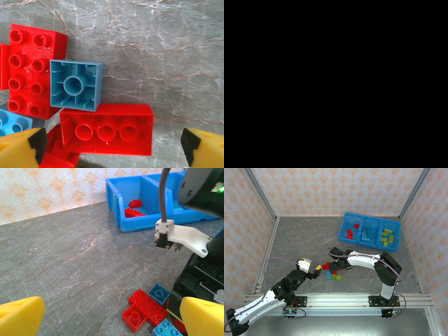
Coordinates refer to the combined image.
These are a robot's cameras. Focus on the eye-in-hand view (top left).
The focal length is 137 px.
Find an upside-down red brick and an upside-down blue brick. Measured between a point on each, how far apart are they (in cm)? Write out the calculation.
Upside-down red brick: at (106, 129), depth ≈ 9.8 cm
Upside-down blue brick: at (75, 85), depth ≈ 9.7 cm
Gap in the image plane ≈ 3.8 cm
Depth gap = 9.8 − 9.7 = 0.1 cm
Straight-line distance = √(gap in the image plane² + depth gap²) = √(3.8² + 0.1²) = 3.8 cm
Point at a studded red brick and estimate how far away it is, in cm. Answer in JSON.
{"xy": [31, 70], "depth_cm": 9.4}
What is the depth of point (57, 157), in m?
0.09
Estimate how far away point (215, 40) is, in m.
0.10
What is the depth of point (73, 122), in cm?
10.3
